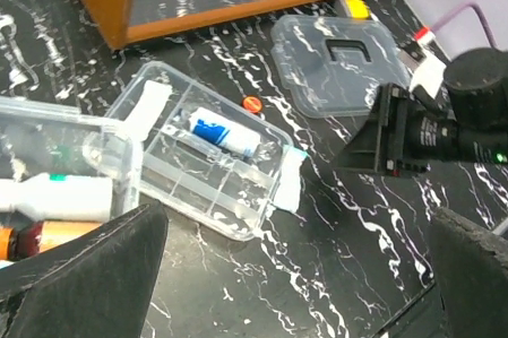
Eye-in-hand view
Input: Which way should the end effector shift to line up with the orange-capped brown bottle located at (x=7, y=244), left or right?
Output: left
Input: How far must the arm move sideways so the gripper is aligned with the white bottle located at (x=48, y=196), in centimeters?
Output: 22.5 cm left
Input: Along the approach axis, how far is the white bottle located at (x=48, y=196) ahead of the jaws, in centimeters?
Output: 14.4 cm
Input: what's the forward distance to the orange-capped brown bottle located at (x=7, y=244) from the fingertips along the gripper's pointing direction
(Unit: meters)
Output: 0.099 m
